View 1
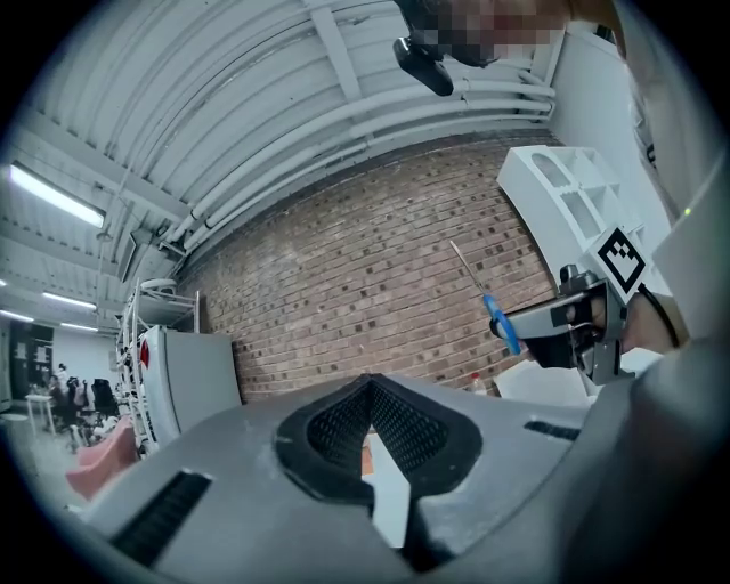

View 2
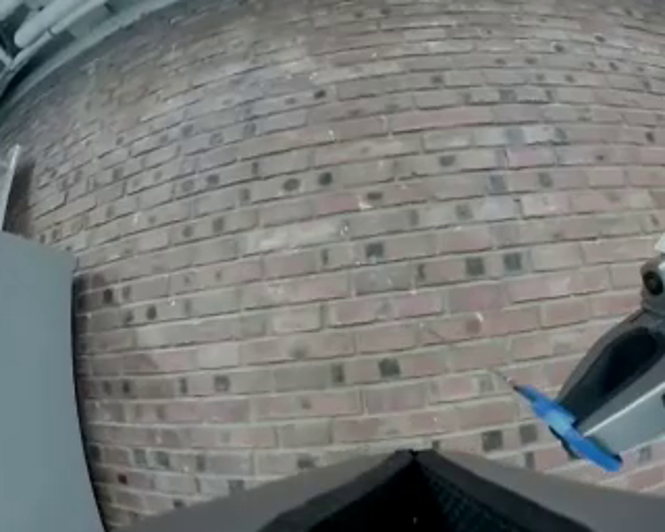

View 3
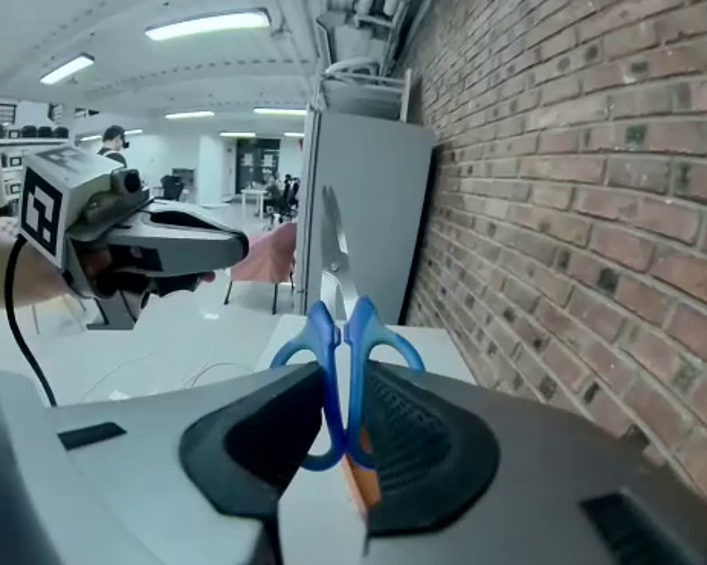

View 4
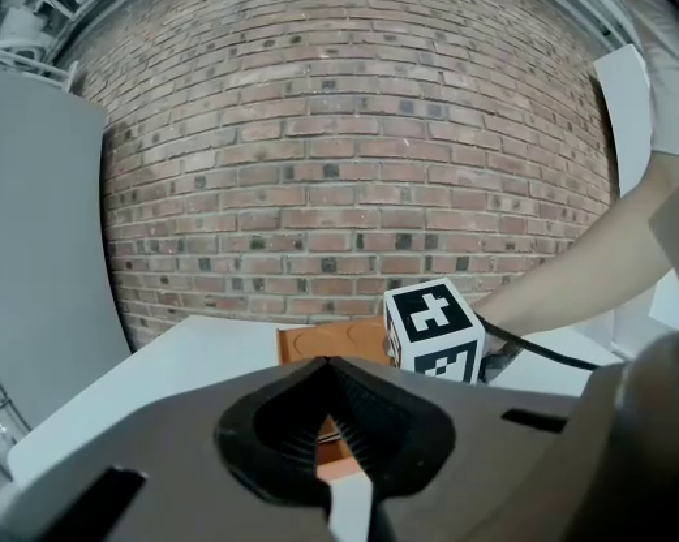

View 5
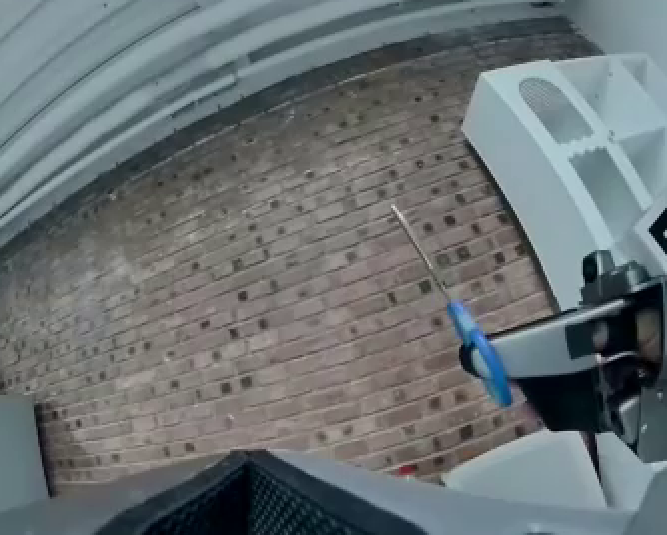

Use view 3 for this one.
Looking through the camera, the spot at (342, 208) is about 953 millimeters away.
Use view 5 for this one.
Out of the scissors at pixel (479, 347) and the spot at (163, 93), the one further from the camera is the spot at (163, 93).
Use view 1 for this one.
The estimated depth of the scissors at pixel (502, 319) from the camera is 160 millimeters.
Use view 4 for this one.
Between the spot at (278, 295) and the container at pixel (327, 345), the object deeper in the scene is the spot at (278, 295).
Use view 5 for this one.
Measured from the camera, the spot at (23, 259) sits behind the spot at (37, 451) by 406 millimeters.
